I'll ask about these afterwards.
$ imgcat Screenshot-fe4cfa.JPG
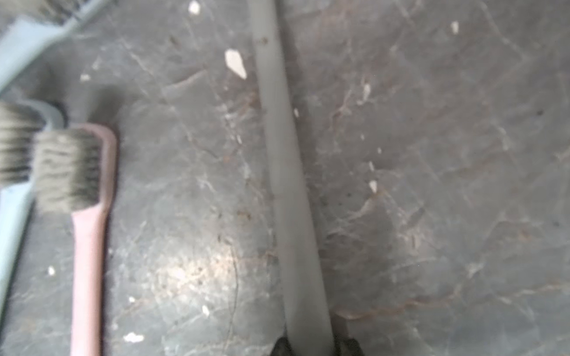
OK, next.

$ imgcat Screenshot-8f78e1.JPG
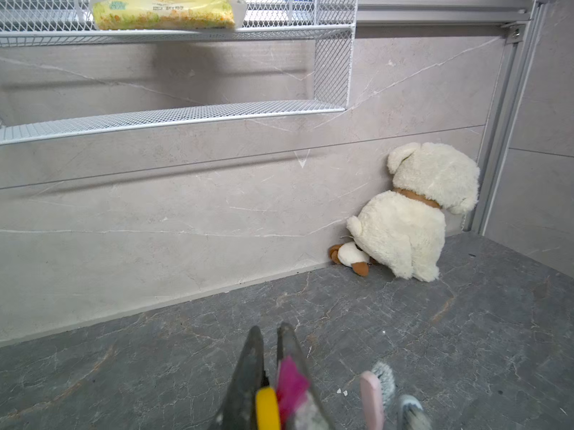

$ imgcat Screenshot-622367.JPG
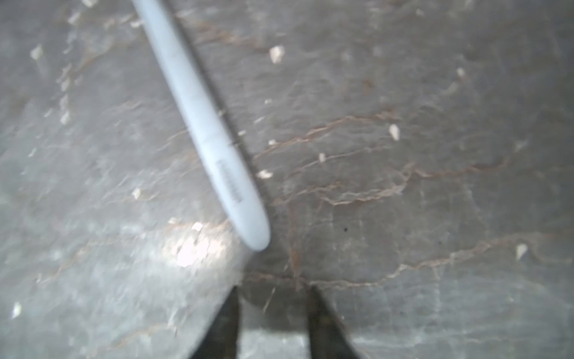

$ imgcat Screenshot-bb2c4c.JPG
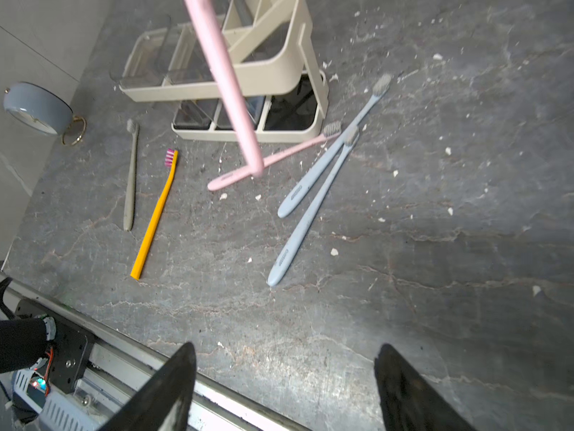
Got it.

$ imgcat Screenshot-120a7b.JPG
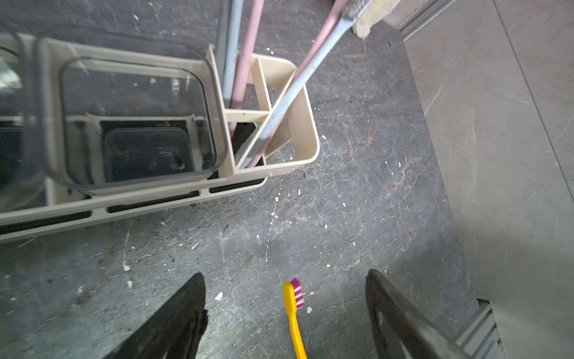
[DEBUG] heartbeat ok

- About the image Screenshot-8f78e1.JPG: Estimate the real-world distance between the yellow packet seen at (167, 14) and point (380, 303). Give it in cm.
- About 45.0 cm
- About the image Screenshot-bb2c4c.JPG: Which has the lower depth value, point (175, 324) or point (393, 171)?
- Point (393, 171)
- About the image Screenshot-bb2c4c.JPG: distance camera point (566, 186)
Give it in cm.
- About 19.2 cm
